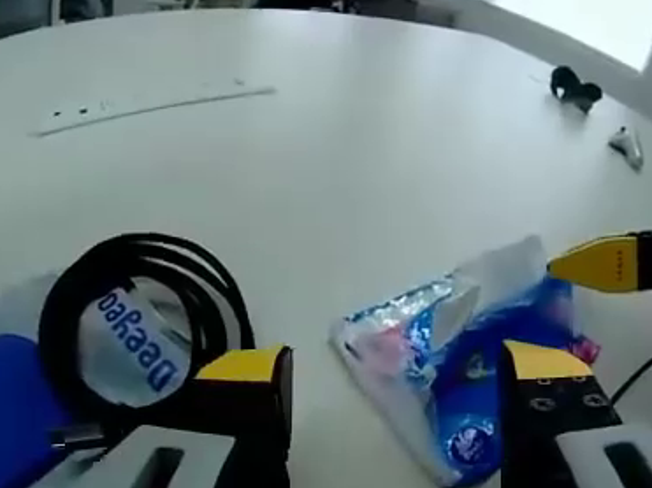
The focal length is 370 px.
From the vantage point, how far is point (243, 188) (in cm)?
27.4

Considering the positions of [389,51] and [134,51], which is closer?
[134,51]

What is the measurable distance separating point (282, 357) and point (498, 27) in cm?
262.2

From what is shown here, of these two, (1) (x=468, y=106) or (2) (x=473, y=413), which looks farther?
(1) (x=468, y=106)

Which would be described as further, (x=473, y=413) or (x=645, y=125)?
(x=645, y=125)

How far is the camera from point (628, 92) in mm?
1504

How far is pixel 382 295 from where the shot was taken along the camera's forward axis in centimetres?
22.1

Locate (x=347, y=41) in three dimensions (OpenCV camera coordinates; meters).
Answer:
(0.035, -0.429, 0.710)

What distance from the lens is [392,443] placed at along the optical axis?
0.153 meters

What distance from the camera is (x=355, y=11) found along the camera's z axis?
236.3 centimetres

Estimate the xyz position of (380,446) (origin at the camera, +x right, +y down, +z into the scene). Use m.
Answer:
(0.021, 0.093, 0.151)

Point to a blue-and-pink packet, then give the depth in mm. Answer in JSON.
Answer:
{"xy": [470, 348], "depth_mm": 168}

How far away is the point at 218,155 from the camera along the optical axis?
0.992 ft

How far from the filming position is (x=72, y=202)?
0.227 m

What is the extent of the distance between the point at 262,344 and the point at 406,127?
12.62 inches

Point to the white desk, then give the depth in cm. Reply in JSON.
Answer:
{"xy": [311, 137], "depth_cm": 35.2}

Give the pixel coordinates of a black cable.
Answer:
(144, 313)

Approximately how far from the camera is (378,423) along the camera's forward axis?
0.525ft

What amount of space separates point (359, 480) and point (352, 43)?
2.508 ft

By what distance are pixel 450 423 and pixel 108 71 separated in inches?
21.16
